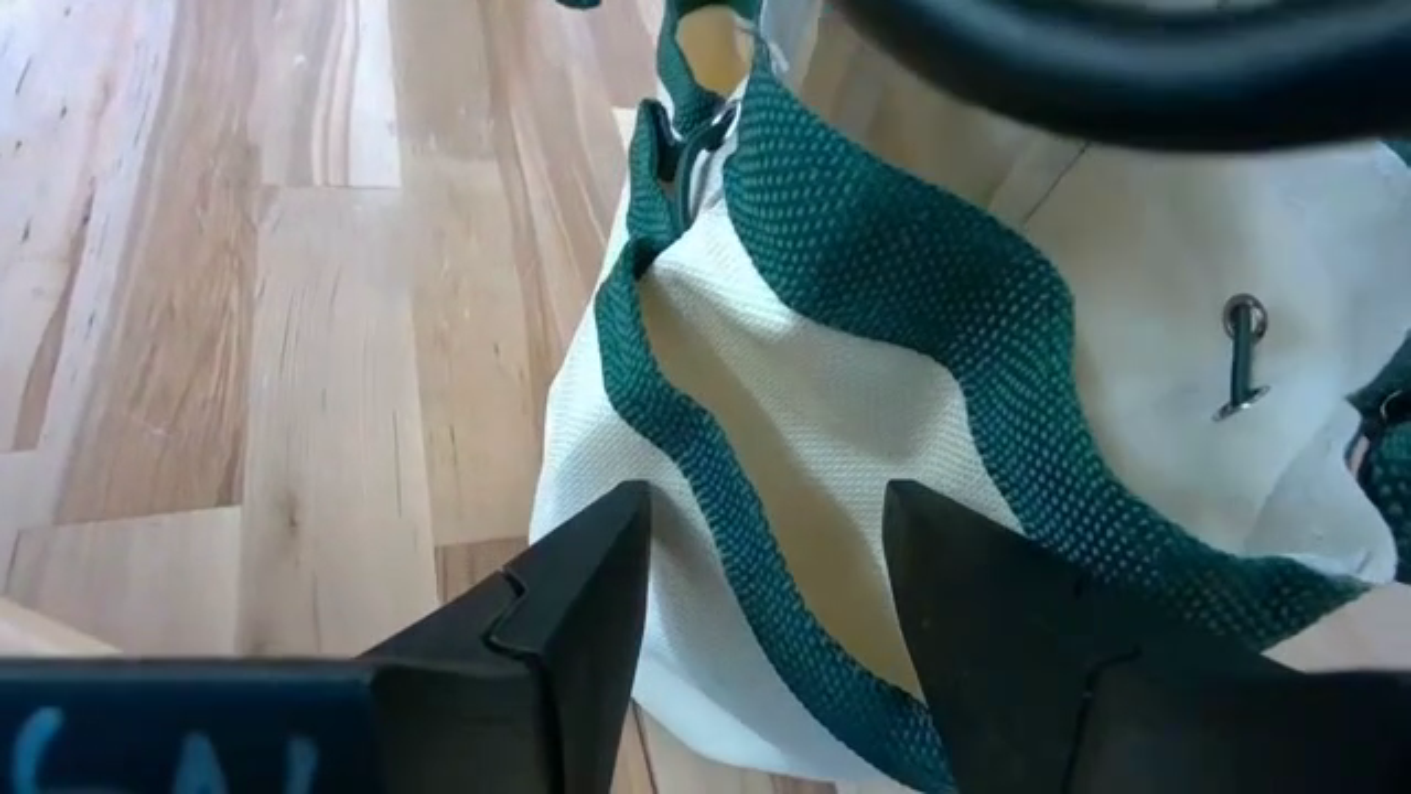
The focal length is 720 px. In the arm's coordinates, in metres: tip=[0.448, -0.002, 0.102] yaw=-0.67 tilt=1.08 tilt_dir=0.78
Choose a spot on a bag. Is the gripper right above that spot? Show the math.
Bag: pixel (918, 307)
Spot straight below the gripper: (776, 528)
Error right in the image ≈ 0.008 m
Error up in the image ≈ 0.012 m
Image right, in the arm's axes = (cos(yaw), sin(yaw)) = (cos(-0.67), sin(-0.67)) = (0.784, -0.621)
Image up, in the arm's axes = (-sin(yaw), cos(yaw)) = (0.621, 0.784)
Move = error right · image right + error up · image up = 0.008 · (0.784, -0.621) + 0.012 · (0.621, 0.784) = (0.014, 0.004) m
Target = tip + move = (0.448, -0.002) + (0.014, 0.004) = (0.462, 0.002) m
Distance to move = √(0.014² + 0.004²) = 0.015 m
Lined up (within 0.02 m)? 0.015 < 0.02, so yes
